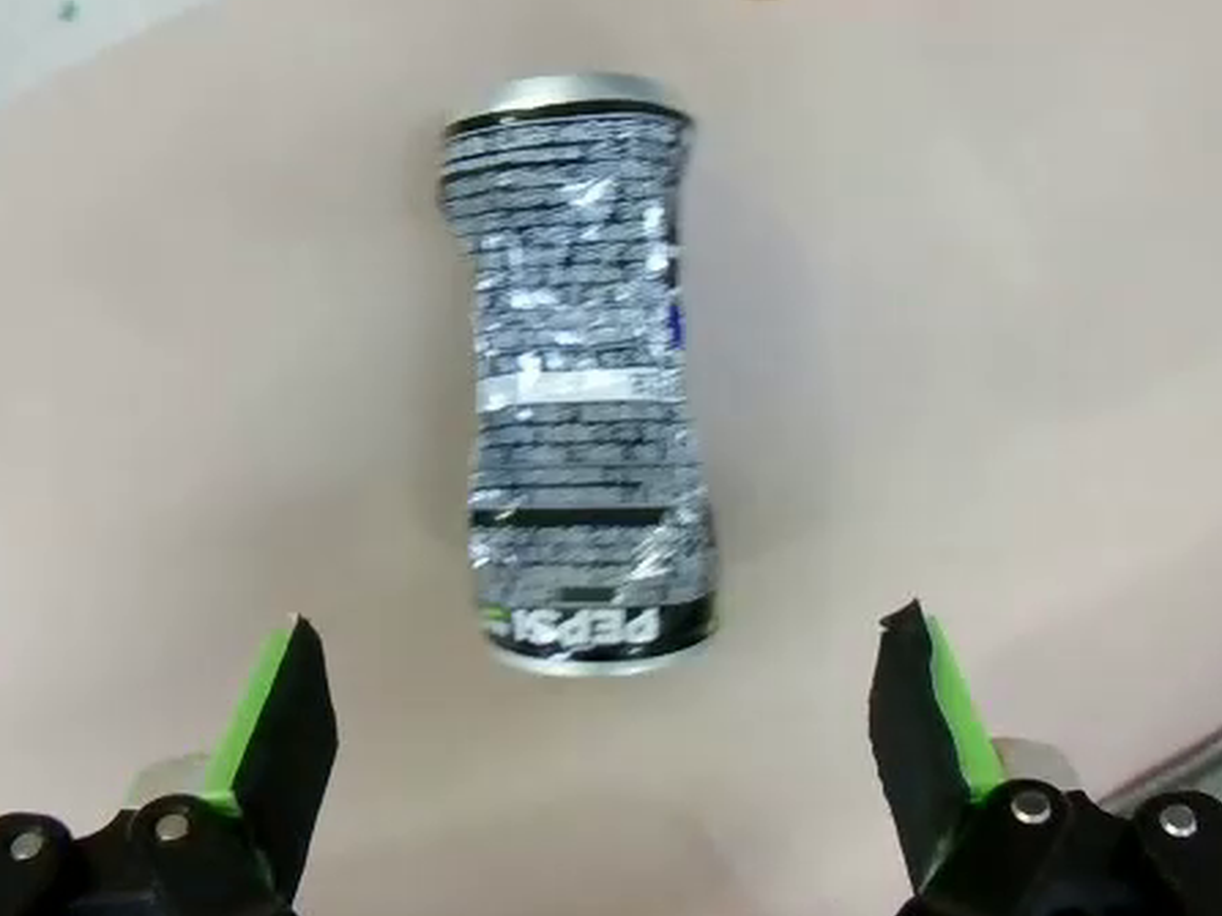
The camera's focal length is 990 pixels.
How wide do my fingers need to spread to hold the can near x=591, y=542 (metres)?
0.038 m
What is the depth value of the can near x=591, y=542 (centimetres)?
18.3 cm
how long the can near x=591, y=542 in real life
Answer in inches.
4.4 in
